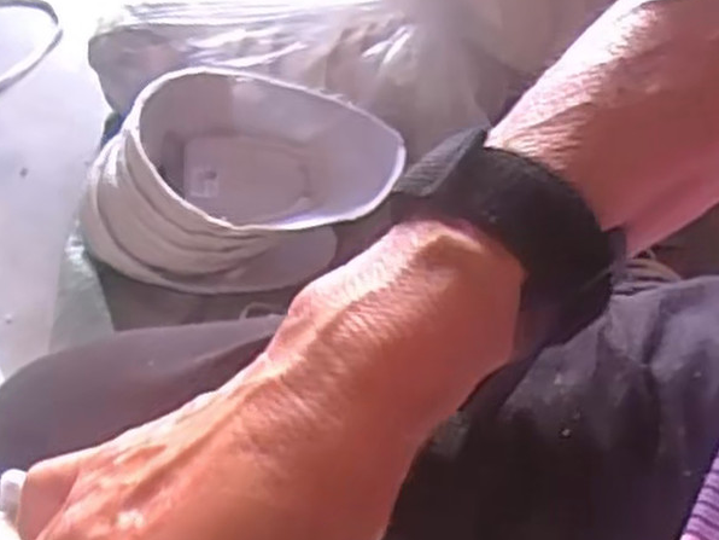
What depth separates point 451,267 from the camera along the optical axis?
22.6cm

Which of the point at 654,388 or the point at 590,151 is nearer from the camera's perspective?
the point at 590,151

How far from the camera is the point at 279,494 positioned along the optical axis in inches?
8.33

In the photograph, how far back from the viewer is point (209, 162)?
82.1cm

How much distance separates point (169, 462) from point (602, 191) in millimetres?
122

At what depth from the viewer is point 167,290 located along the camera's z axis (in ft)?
2.686

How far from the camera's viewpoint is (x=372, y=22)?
2.789 feet

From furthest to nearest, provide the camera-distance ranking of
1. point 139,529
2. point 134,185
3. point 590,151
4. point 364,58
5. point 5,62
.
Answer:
point 5,62
point 364,58
point 134,185
point 590,151
point 139,529

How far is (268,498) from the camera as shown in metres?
0.211

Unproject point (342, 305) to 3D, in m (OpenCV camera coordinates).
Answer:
(-0.004, 0.008, 0.233)

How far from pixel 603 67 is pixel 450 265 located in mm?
64

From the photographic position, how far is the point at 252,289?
0.834 metres

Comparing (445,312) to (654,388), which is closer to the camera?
(445,312)

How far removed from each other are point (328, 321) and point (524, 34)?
2.007 ft

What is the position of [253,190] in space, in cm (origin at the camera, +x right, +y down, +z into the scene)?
(-9.0, -6.8, 81.4)

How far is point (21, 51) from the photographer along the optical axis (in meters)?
1.100

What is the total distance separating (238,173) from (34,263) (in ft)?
0.723

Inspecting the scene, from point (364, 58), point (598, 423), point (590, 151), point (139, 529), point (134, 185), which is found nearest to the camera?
point (139, 529)

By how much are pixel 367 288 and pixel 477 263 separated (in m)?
0.027

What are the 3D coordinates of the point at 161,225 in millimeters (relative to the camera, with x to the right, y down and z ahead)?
(-161, -36, 770)

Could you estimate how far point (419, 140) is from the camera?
83.6cm

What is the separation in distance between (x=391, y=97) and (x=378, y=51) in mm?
44

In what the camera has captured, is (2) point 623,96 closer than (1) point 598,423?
Yes
